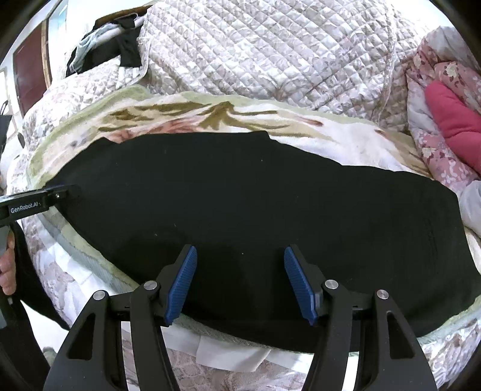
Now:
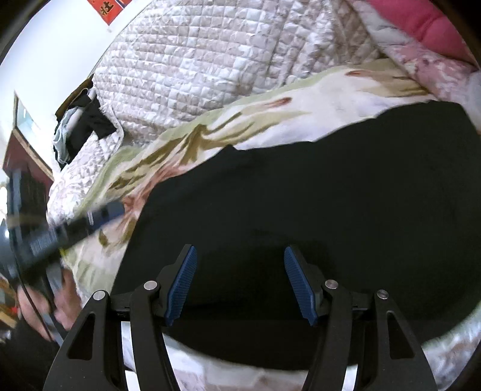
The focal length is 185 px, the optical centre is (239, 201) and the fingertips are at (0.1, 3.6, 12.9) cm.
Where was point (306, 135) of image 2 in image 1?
[335, 158]
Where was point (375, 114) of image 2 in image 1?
[393, 170]
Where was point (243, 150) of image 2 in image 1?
[276, 141]
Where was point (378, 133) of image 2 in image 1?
[393, 183]
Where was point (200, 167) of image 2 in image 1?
[226, 136]
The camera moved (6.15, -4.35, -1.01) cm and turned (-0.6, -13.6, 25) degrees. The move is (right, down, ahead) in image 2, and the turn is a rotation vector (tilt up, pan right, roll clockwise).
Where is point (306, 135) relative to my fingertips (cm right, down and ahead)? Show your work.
Same point in image 1: (335, 158)
Lens distortion: too large to triangulate
Depth by eye ≈ 20.4 cm
Right of the camera ≈ 8.2 cm
Down from the camera ≈ -8.0 cm
Offset = (right, down, depth) - fingertips = (8.2, -8.0, 20.4) - (0.1, 3.6, 12.9) = (8.1, -11.6, 7.5) cm
If I closed now, would that point be between the fingertips? no
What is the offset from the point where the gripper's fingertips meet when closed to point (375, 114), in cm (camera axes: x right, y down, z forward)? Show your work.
Same point in image 1: (393, 170)
Lens distortion: too large to triangulate
Depth by eye ≈ 14.5 cm
Right of the camera ≈ 14.9 cm
Down from the camera ≈ -9.6 cm
Offset = (right, down, depth) - fingertips = (14.9, -9.6, 14.5) - (0.1, 3.6, 12.9) = (14.8, -13.2, 1.6) cm
If I closed now, would that point be between the fingertips? no
